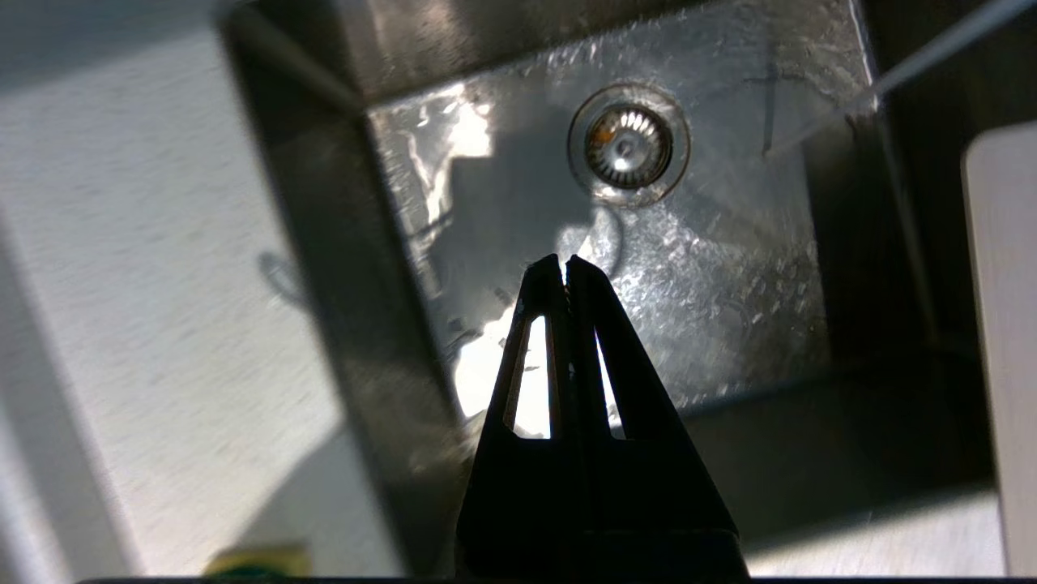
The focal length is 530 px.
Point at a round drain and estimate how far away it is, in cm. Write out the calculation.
Pixel: (628, 132)
Edges: (629, 85), (629, 206)
Size in the image = 206 - 85 = 121 px
Actual size ≈ 11.9 cm
Distance from the camera = focal length × actual size / size in the image = 530 × 11.9 / 121 = 52.1 cm
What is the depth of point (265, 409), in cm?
31.4
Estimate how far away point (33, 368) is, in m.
0.302
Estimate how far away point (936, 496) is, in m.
0.326
